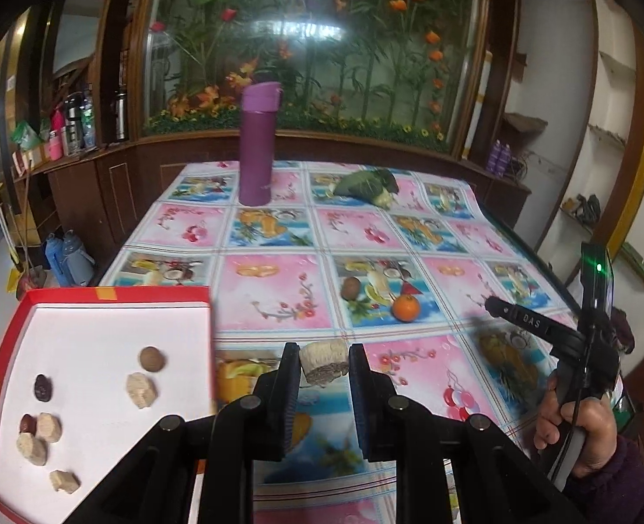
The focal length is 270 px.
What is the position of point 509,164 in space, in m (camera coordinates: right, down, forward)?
(1.174, -0.641, 1.319)

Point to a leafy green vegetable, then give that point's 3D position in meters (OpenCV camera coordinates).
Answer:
(366, 185), at (0.090, -0.157, 0.534)

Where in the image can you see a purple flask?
[257, 143]

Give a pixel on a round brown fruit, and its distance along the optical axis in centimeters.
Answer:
(152, 358), 18.5 centimeters

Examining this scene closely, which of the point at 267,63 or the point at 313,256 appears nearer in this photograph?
the point at 313,256

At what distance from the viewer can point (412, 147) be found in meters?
1.358

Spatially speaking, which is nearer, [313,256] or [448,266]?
[313,256]

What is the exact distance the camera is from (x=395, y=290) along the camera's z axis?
338 millimetres

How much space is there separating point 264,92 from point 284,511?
502 mm

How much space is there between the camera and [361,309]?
304mm

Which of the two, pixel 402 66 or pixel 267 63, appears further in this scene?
pixel 402 66

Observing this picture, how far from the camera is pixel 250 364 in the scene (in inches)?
8.94

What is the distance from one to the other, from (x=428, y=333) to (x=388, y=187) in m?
0.344

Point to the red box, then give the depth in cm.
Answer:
(108, 294), 22.2 cm

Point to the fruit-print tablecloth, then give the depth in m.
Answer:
(274, 291), 0.311 m

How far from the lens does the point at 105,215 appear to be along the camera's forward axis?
1.109 m

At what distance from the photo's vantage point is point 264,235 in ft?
1.320

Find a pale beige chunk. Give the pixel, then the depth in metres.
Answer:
(324, 362), 0.114 metres

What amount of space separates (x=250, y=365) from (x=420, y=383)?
0.163m

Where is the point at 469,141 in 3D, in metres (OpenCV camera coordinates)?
(0.951, -0.799, 1.445)

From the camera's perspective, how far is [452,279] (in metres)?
0.376

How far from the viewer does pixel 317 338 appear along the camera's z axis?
262 mm

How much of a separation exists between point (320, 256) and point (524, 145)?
188.6cm
